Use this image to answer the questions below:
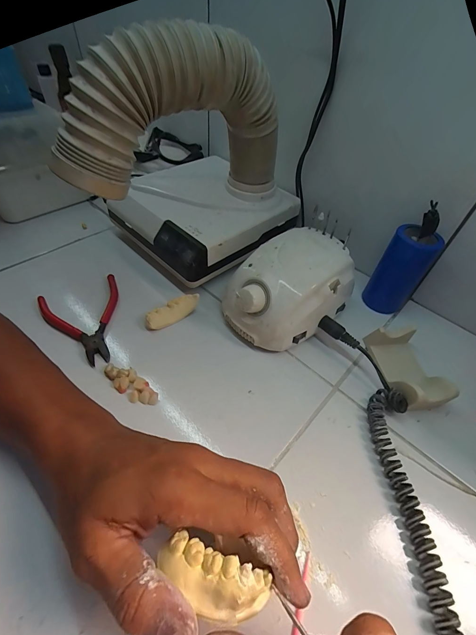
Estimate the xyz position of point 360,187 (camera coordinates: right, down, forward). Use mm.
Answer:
(214, -228, 507)

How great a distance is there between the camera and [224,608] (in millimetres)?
137

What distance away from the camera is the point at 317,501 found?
9.15 inches

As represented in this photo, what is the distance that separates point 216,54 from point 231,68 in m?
0.015

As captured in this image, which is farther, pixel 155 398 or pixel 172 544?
pixel 155 398

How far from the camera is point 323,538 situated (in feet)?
0.713

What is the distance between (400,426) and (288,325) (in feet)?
0.463

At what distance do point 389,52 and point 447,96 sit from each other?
0.564 feet

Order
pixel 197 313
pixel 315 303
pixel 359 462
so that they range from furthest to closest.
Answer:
1. pixel 197 313
2. pixel 315 303
3. pixel 359 462

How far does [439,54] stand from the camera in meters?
0.391

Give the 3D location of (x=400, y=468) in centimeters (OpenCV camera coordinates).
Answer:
(13.6, 12.6, 24.1)

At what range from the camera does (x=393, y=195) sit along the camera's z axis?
1.818ft

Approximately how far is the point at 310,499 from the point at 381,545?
0.057 m

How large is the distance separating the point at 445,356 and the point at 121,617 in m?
0.370

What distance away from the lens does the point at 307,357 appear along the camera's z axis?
1.056 feet

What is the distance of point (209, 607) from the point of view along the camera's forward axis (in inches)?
5.39

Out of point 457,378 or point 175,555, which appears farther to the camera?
point 457,378

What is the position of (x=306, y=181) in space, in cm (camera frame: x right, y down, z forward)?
(9.4, -18.6, 39.8)

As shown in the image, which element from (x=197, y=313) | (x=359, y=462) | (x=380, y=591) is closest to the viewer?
(x=380, y=591)

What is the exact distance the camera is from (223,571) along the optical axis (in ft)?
0.466

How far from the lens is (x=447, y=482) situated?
0.248 meters

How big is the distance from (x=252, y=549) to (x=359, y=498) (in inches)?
5.08
